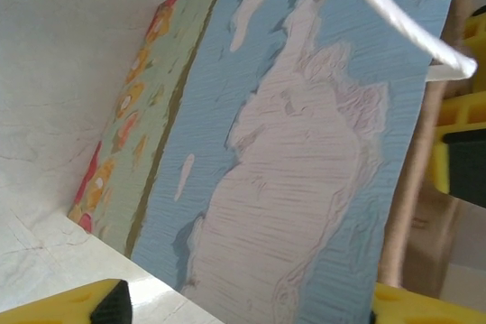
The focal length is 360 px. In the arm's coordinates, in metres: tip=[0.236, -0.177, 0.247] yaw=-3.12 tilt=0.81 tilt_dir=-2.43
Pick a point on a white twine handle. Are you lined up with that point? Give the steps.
White twine handle: at (456, 67)
Going straight down, the gripper lands at: (231, 296)
Gap right in the picture: about 0.027 m
Gap up in the picture: about 0.054 m
Picture right, in the arm's axes = (cos(yaw), sin(yaw)) = (cos(-3.12), sin(-3.12)) = (-1.000, -0.022)
Picture up, in the arm's axes = (-sin(yaw), cos(yaw)) = (0.022, -1.000)
Move = gap right * picture right + gap up * picture up = 0.027 * (-1.000, -0.022) + 0.054 * (0.022, -1.000) = (-0.026, -0.055) m
Goal = tip + move = (0.236, -0.177) + (-0.026, -0.055) = (0.210, -0.232) m
Length of the move = sqrt((-0.026)^2 + (-0.055)^2) = 0.061 m
Lined up (within 0.02 m)? 0.061 >= 0.02, so no
